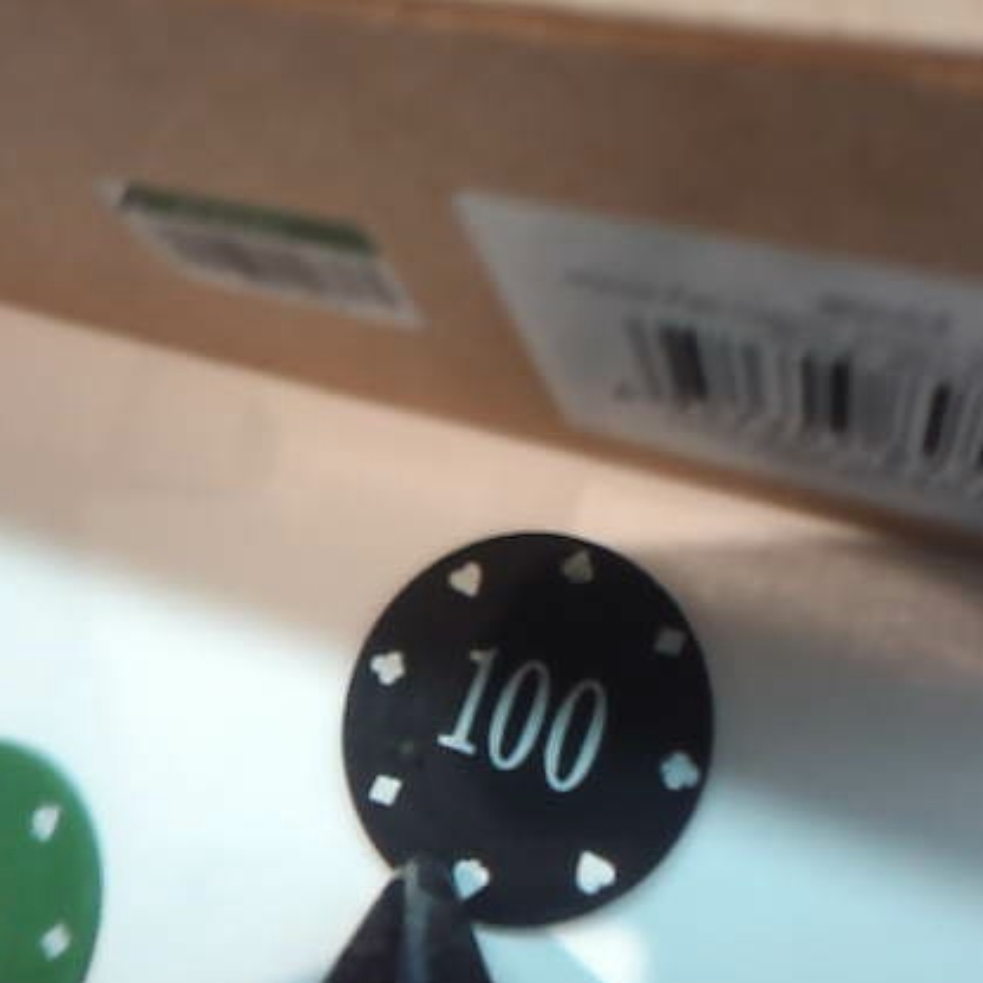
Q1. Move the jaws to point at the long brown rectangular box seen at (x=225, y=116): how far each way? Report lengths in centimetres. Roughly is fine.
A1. 1 cm left, then 6 cm up

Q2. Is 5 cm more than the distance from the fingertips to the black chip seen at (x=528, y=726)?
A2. yes

